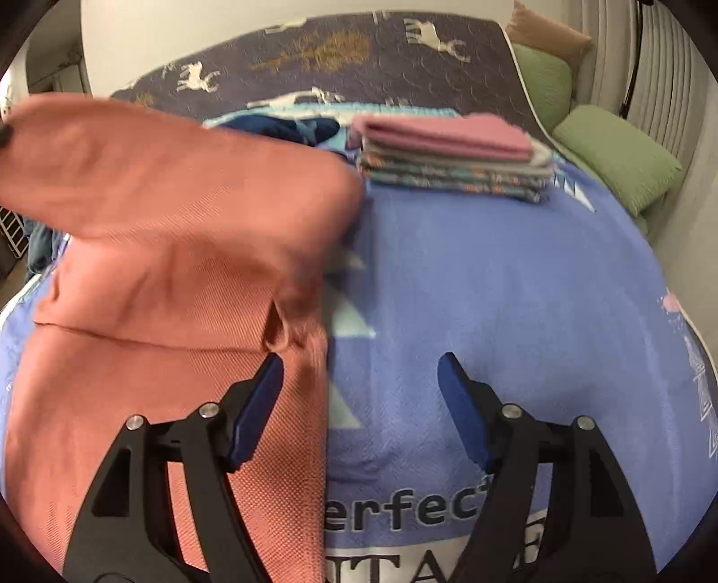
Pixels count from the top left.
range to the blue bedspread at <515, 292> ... 7 inches.
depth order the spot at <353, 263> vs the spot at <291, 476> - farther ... The spot at <353, 263>.
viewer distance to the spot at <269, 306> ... 5 inches.
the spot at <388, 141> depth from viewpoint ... 9 inches.
